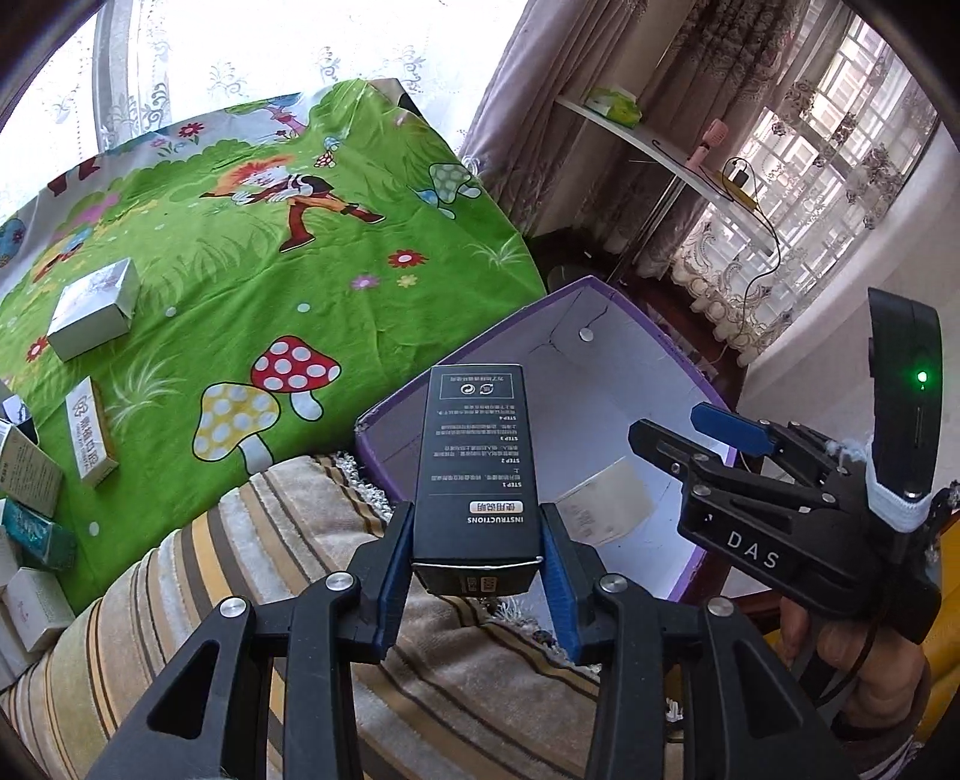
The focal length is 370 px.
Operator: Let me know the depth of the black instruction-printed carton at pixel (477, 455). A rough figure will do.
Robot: 12 cm
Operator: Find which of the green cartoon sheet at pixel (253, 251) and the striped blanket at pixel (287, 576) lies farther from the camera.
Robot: the green cartoon sheet
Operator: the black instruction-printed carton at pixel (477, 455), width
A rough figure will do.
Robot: 4 cm
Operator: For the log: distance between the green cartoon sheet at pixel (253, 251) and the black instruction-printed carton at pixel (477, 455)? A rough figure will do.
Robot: 30 cm
